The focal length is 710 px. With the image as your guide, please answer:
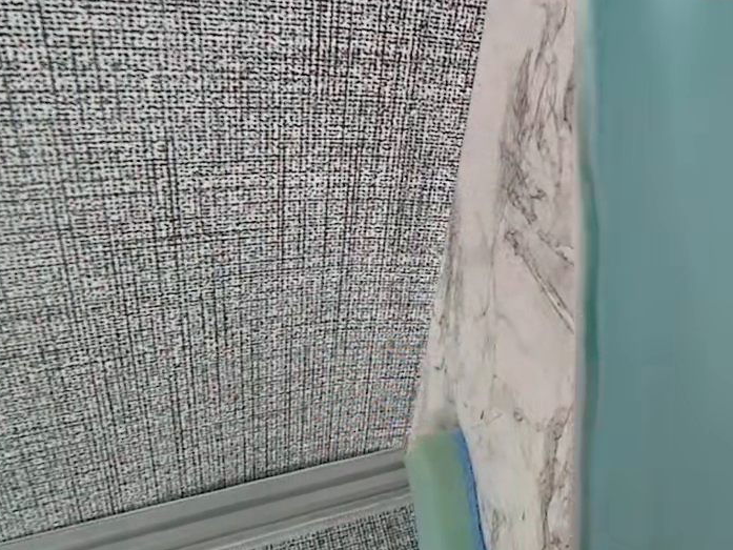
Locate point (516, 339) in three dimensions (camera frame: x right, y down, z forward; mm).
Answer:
(90, 36, 414)

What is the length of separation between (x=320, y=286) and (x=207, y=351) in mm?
97

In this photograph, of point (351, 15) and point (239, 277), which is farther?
point (239, 277)

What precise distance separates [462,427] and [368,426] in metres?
0.204

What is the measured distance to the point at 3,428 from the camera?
0.610 m

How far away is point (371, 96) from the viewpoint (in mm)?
490

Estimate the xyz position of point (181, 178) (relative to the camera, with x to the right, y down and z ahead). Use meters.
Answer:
(-0.112, -0.061, 0.509)

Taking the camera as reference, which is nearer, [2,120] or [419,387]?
[2,120]

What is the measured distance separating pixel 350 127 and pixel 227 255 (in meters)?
0.128

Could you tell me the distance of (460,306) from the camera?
0.504 metres

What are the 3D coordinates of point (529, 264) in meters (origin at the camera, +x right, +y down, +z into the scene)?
(0.092, -0.005, 0.387)

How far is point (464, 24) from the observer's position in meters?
0.457

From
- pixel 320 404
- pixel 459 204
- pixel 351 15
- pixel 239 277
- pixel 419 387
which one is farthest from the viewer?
pixel 320 404

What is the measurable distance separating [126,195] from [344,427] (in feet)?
1.007

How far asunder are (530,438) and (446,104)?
0.222 meters

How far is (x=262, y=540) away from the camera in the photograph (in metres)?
0.726

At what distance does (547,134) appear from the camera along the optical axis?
0.349 meters

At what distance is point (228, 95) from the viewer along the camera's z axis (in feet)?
1.558

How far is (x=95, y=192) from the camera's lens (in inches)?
19.83

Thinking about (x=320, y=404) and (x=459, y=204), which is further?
(x=320, y=404)

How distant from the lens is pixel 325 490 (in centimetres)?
72.6

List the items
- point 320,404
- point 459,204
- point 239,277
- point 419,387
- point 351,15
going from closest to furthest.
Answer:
point 351,15 → point 459,204 → point 239,277 → point 419,387 → point 320,404

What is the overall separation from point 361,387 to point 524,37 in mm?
393
